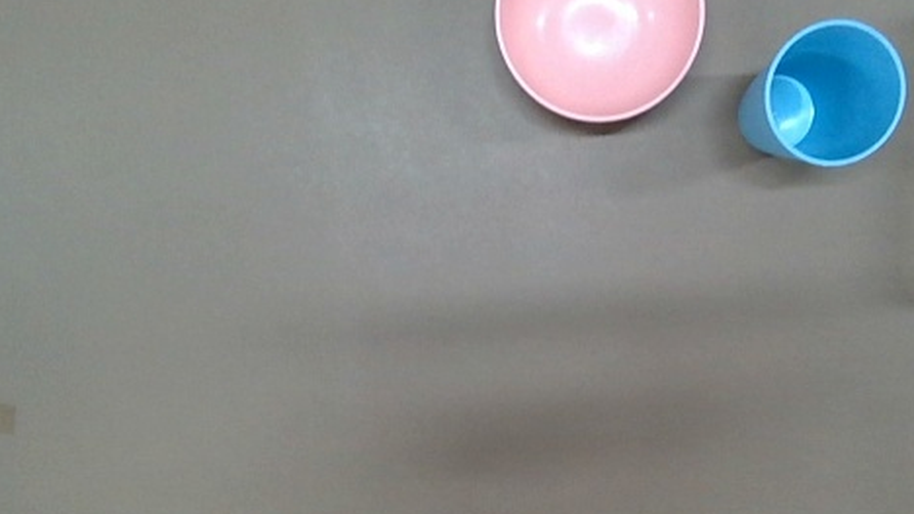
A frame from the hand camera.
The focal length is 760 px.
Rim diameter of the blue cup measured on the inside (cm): 7.8
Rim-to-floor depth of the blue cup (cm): 10.1
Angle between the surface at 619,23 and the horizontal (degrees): 12
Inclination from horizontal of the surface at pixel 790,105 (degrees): 4
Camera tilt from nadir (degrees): 6
